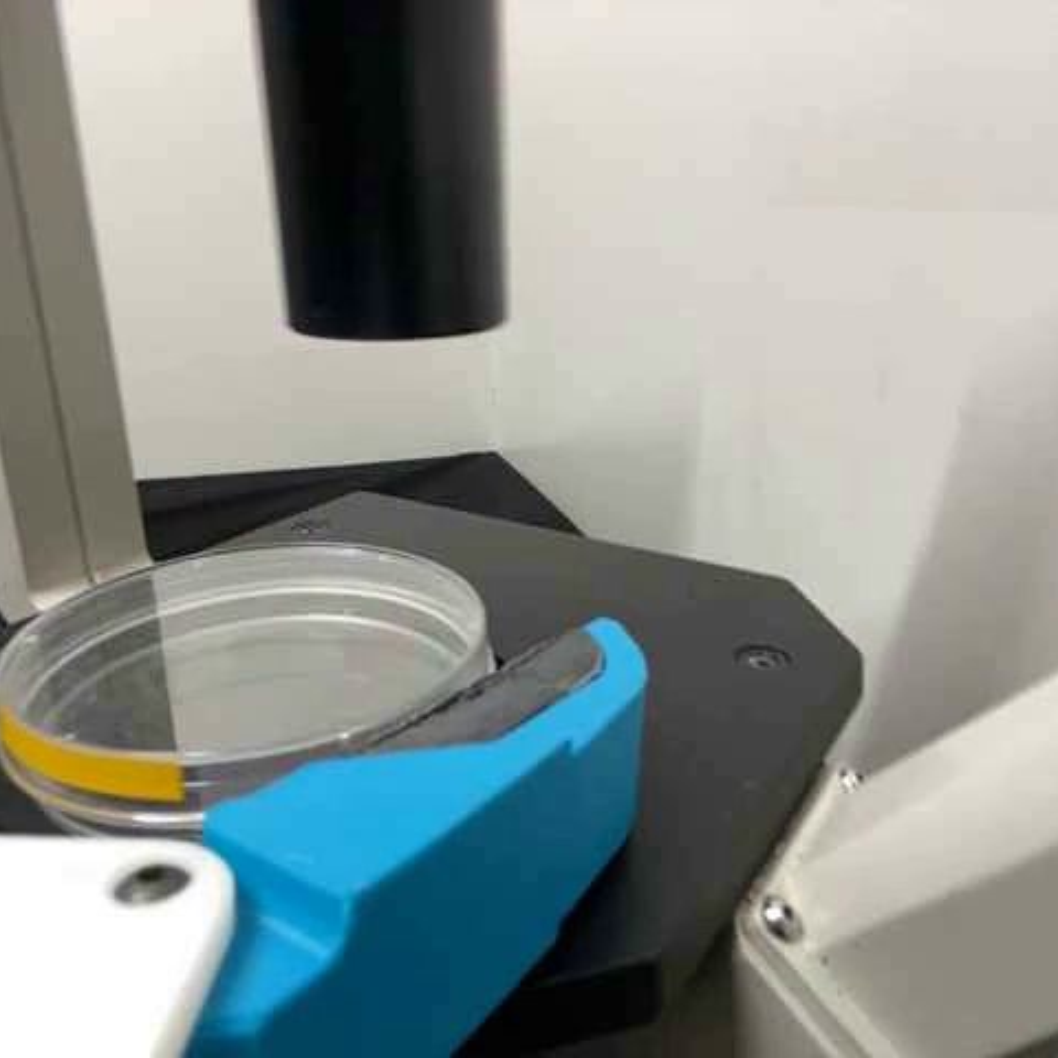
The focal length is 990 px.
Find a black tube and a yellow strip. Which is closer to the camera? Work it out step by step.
Black tube: at (391, 179), depth ≈ 18.4 cm
Yellow strip: at (91, 763), depth ≈ 16.3 cm
Depths: 16.3 < 18.4
Answer: yellow strip
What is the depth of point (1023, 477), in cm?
36.7
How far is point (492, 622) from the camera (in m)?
0.252
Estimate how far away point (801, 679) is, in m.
0.220
